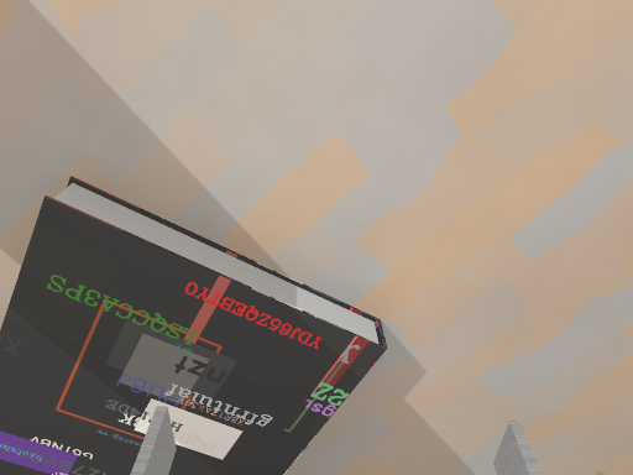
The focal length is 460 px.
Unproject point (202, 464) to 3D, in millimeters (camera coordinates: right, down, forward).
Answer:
(-56, 112, 225)

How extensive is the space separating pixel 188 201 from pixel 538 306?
0.16 metres

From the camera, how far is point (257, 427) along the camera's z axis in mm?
214

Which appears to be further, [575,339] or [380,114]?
[575,339]

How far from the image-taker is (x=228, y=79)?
0.16 meters

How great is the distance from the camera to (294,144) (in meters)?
0.17

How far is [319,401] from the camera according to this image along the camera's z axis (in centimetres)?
20.7

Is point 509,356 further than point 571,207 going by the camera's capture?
Yes

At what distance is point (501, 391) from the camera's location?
0.775ft

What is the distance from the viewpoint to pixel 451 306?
0.21m

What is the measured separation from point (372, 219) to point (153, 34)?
0.345 feet

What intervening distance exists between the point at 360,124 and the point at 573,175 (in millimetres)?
89

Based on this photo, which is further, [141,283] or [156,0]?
[141,283]

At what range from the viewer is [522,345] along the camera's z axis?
0.730 feet

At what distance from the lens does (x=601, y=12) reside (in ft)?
0.51

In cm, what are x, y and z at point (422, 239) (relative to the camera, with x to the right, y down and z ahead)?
(4.5, 0.1, 19.4)

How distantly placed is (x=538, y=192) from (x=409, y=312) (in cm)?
7.5

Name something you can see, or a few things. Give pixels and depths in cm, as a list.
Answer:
- book (165, 339): 18.9 cm
